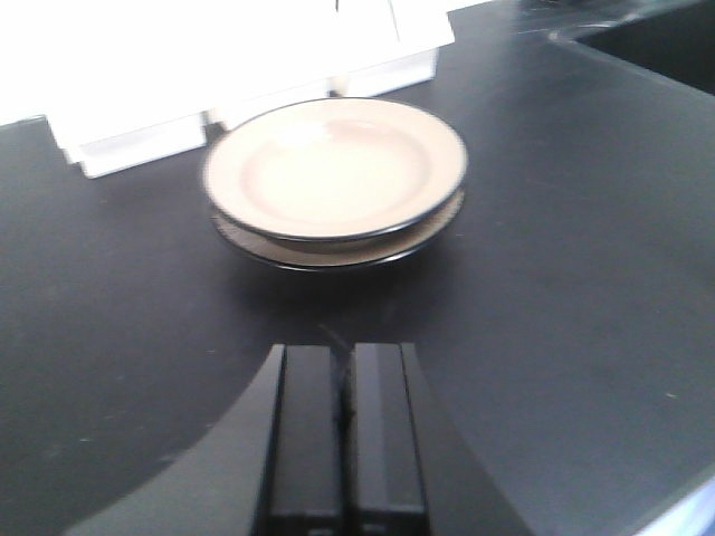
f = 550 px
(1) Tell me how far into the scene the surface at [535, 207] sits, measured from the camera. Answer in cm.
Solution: Somewhere near 53 centimeters.
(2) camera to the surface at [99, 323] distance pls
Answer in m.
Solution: Somewhere near 0.46 meters.
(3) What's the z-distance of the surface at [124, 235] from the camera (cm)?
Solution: Roughly 55 centimeters.
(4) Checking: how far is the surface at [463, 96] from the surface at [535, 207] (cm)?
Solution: I'd say 26 centimeters.
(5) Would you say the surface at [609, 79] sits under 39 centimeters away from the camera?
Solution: no
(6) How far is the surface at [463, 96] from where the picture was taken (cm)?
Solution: About 74 centimeters from the camera.
